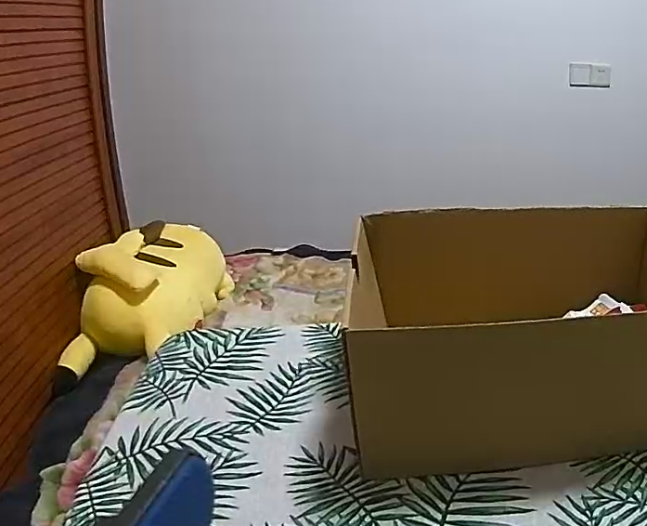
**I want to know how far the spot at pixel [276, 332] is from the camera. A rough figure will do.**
~2 feet

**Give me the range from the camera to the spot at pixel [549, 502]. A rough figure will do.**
~1 foot

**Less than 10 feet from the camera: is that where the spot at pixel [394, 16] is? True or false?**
true

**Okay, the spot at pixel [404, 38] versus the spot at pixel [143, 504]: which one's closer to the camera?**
the spot at pixel [143, 504]

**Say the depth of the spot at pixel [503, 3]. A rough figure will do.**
~6 feet

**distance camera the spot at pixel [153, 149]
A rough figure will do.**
~7 feet

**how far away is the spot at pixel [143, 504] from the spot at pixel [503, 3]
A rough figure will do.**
~7 feet

